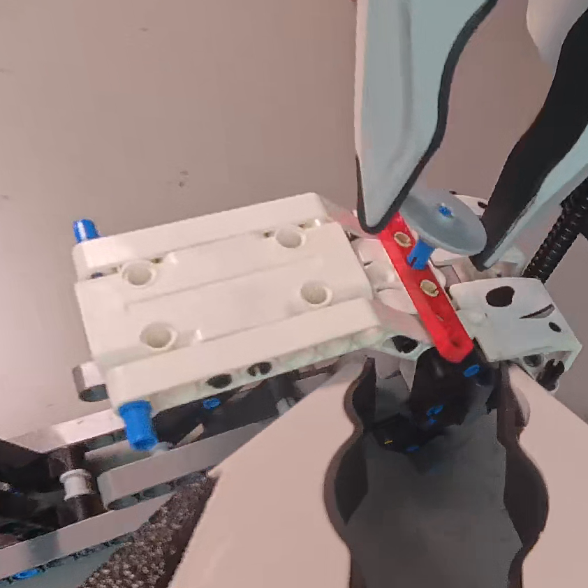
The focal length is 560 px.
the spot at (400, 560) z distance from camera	0.17 meters
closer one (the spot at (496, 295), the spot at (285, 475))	The spot at (285, 475)
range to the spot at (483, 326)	0.13 meters
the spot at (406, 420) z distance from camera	0.16 meters
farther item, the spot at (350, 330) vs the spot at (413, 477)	The spot at (413, 477)
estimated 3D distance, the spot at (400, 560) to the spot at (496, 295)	0.09 meters
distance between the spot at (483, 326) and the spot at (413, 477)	0.08 meters
